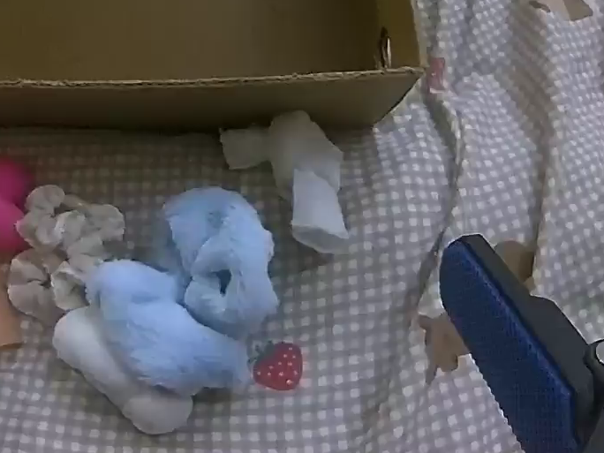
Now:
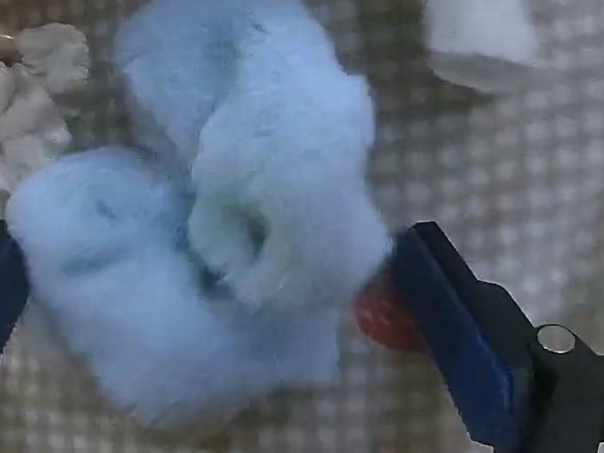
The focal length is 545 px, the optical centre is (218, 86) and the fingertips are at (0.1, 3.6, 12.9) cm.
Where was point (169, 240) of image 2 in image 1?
[174, 299]
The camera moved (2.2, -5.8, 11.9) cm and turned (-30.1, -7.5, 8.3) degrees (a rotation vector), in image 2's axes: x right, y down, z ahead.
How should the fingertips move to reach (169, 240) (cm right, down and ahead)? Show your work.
In image 1: (174, 299)
Lens distortion: large, but it has little effect on this depth
Without the rotation = (174, 299) rotated by (30.1, 7.5, -8.3) degrees = (256, 1)
Disparity in y = 1 - 240 = -239 px
Pixels from centre = 1 - 86 = -85 px
Depth = (focal length * move down - pixels from centre * move ahead) / disparity = (545 * (-5.8) - (-85) * 11.9) / (-239) = (-3161 - (-1011.5)) / (-239) = -2149.5 / (-239) = 9.0 cm
Right of the camera = (x - centre x) * depth / focal length = (169 - 218) * 9.0 / 545 = -0.8 cm
Down from the camera = (y - centre y) * depth / focal length = (240 - 86) * 9.0 / 545 = 2.5 cm
From the fingertips = (right, down, depth) - fingertips = (-0.8, 2.5, 9.0) - (0.1, 3.6, 12.9) = (-0.9, -1.1, -3.9) cm
Between the fingers? no
